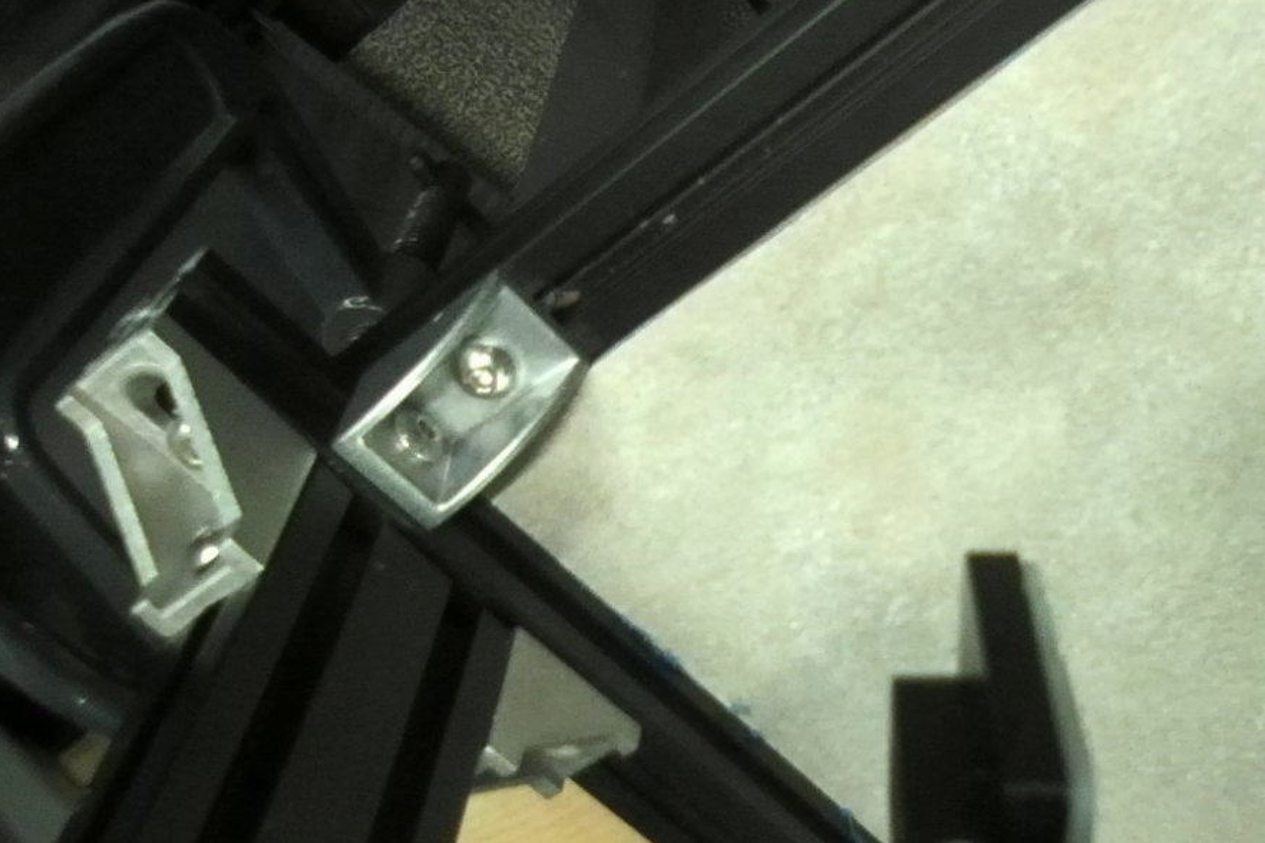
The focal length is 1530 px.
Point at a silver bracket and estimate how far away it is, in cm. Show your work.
Location: (461, 399)
Endpoints: (374, 484), (541, 316)
Size in the image = √((541 − 374)² + (484 − 316)²) = 237 px
Physical size ≈ 3.4 cm
Distance from the camera = focal length × physical size ÷ size in the image = 1530 × 3.4 ÷ 237 = 21.9 cm
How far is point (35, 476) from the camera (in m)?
0.237
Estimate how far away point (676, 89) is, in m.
0.211
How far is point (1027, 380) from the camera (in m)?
0.233
